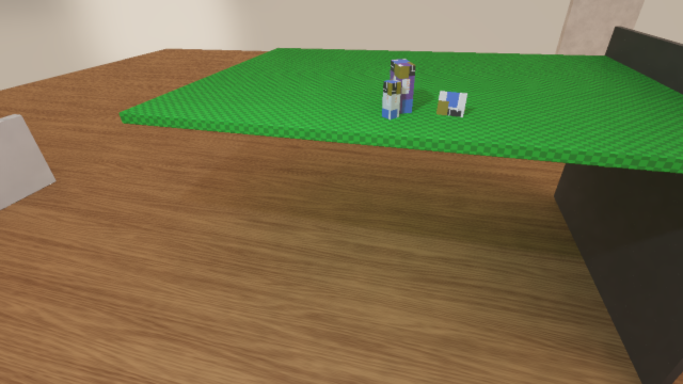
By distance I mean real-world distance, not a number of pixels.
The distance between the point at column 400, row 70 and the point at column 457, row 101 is 15.1 cm.
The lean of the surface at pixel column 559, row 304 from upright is 90 degrees.
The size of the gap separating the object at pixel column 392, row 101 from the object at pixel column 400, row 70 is 1.2 cm.
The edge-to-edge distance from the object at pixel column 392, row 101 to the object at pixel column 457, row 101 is 9.2 cm.
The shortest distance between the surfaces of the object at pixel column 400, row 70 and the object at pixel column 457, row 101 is 5.8 cm.
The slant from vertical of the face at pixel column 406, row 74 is 0 degrees.
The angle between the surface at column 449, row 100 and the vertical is 17 degrees.
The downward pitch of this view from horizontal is 32 degrees.
